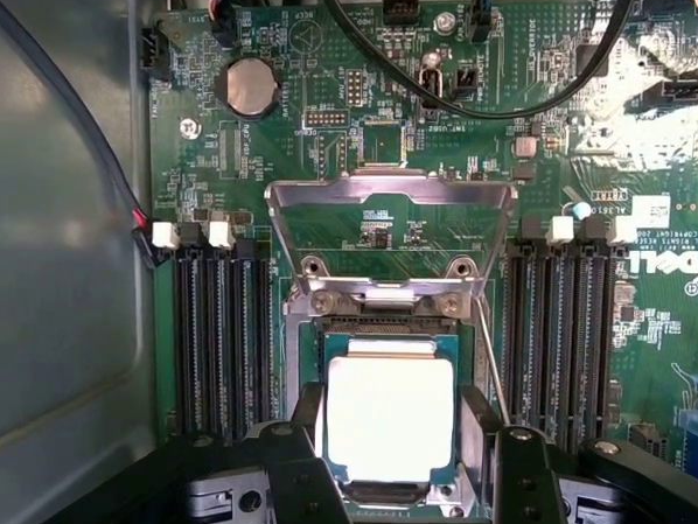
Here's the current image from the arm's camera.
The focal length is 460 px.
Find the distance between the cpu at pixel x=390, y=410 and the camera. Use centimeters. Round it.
14 centimeters.
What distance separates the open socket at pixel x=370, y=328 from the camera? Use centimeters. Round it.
17 centimeters.
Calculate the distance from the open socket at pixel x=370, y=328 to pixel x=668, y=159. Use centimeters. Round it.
12 centimeters.
